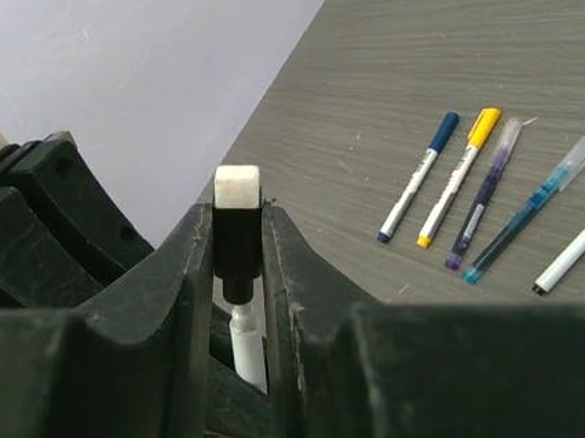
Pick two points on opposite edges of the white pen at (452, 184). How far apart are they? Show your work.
Physical span ≈ 14.0 cm
Endpoints: (420, 244), (493, 108)
Span in pixels = √((493 − 420)² + (244 − 108)²) = 154 px
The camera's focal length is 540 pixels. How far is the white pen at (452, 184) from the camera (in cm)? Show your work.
Distance from the camera = focal length × physical span / span in pixels = 540 × 14.0 / 154 = 49.1 cm
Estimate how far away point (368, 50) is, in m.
0.70
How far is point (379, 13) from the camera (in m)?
0.73
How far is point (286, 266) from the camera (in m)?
0.10
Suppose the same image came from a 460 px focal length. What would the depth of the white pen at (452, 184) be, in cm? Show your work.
Distance from the camera = focal length × physical span / span in pixels = 460 × 14.0 / 154 = 41.8 cm
